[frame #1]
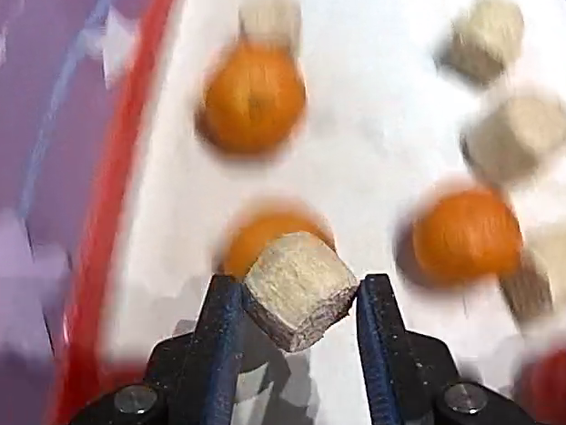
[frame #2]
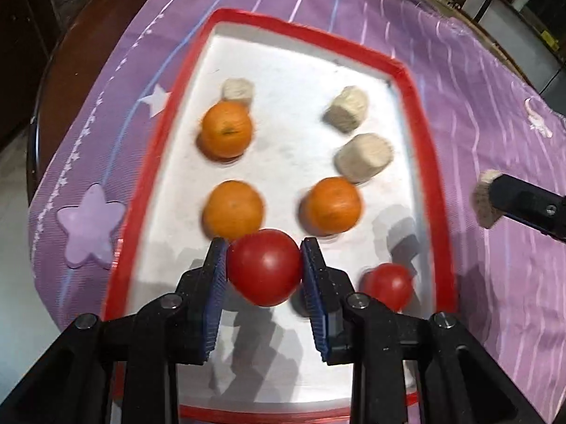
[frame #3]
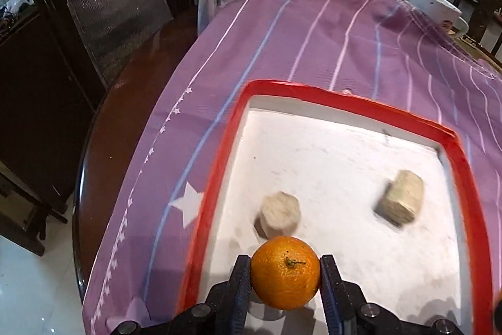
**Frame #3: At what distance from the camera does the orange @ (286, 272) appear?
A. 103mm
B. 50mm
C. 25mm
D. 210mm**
A.

